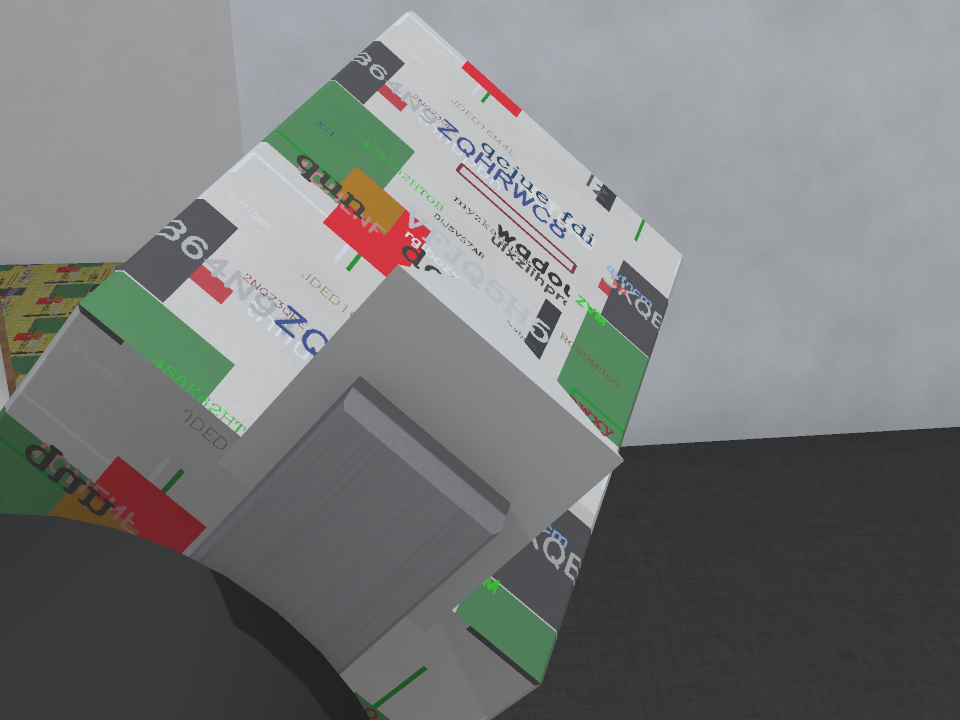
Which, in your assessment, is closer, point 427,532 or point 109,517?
point 427,532

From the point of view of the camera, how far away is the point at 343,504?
124 mm

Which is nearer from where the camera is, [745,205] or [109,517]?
[109,517]

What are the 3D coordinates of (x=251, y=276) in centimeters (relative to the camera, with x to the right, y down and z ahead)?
(-3.1, -1.1, 18.1)

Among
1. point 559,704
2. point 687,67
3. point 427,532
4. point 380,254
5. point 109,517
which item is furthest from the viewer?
point 687,67

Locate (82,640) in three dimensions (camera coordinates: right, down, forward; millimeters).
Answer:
(-35, 25, 116)

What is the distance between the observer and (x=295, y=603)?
0.429ft

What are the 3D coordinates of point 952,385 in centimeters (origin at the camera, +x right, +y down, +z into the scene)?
(28.6, 1.5, 79.7)

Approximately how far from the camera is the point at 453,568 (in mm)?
125

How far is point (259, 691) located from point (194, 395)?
4.9cm

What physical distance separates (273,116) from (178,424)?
0.556m

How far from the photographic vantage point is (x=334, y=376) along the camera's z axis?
0.125 meters

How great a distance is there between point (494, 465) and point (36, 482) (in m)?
0.079

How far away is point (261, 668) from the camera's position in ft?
0.408

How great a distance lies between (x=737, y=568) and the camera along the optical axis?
66.6 centimetres

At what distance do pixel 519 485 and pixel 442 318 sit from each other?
0.061ft

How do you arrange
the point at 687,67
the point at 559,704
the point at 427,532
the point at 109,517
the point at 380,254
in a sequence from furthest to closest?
the point at 687,67
the point at 559,704
the point at 380,254
the point at 109,517
the point at 427,532

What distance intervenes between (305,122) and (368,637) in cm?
10.6

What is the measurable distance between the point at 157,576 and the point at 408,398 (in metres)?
0.030

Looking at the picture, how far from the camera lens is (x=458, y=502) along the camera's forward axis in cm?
12.2

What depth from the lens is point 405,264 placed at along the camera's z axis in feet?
0.677

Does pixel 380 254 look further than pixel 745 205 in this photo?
No

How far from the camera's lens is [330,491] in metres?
0.124
